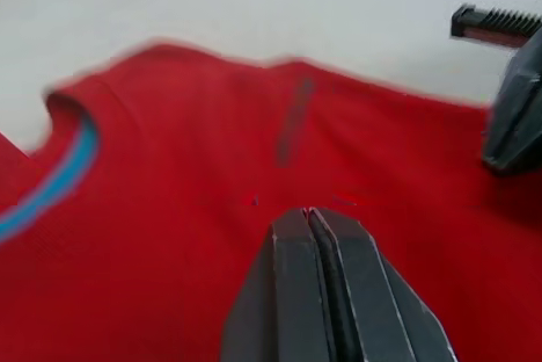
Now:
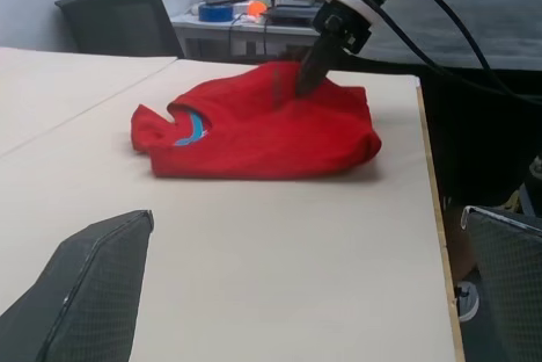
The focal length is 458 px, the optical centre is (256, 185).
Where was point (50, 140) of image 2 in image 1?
[77, 40]
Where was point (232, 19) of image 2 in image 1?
out of view
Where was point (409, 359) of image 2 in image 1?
out of view
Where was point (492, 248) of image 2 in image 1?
on the gripper
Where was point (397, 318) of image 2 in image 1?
out of view
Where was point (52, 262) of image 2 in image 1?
on the gripper
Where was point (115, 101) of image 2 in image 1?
out of view
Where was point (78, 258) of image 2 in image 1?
on the gripper
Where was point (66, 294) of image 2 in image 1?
on the gripper
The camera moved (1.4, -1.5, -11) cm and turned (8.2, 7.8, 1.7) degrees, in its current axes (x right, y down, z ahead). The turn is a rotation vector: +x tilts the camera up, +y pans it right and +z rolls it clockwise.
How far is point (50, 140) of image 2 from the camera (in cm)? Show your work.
Same point in image 1: (77, 40)
Lens distortion: small
Corrected for the turn = (77, 40) rotated by (-8.2, -7.8, -1.7) degrees = (5, 109)
Disparity in x = 5 - 50 = -45 px
Pixels from centre = 5 - 256 = -251 px
Depth = (focal length · move right - pixels from centre · move ahead) / disparity = (458 · 1.4 - (-251) · (-11)) / (-45) = (641.2 - 2761) / (-45) = -2119.8 / (-45) = 47.1 cm
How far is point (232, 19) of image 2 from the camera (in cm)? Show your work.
Same point in image 1: out of view, so can't triangulate
Depth by eye ≈ 121.9 cm
